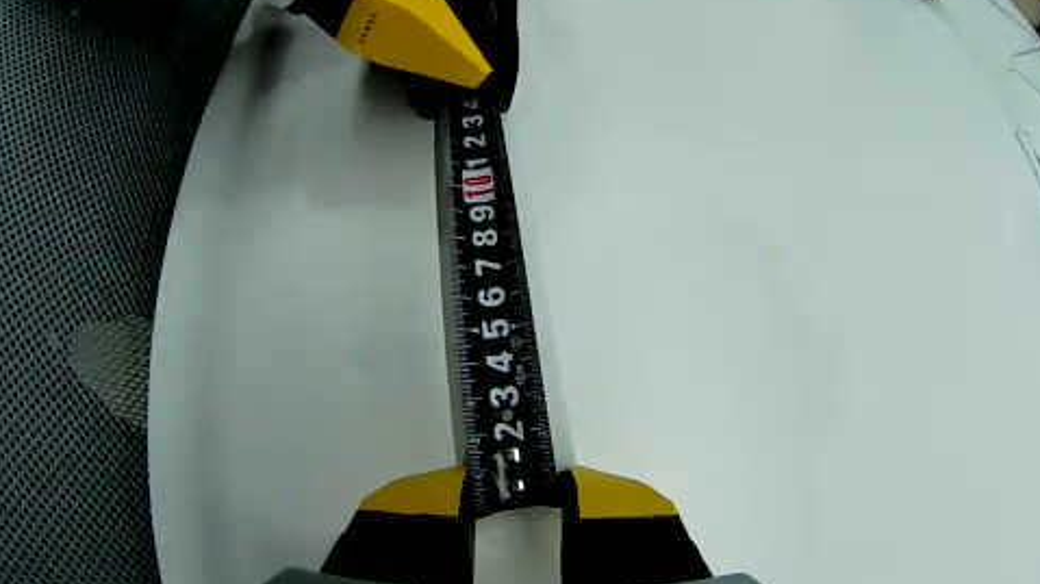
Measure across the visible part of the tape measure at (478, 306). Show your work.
True size ≈ 2.2 cm
Opposite edges: (446, 311), (528, 299)
Size in the image = √((528 − 446)² + (311 − 299)²) = 83 px
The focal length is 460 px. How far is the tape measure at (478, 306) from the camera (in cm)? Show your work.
Depth = focal length × true size / size in the image = 460 × 2.2 / 83 = 12.2 cm
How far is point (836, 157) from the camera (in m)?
0.176
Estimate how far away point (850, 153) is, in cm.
17.8
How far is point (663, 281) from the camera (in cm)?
15.1
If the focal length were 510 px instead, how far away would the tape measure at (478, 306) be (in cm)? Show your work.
Depth = focal length × true size / size in the image = 510 × 2.2 / 83 = 13.5 cm
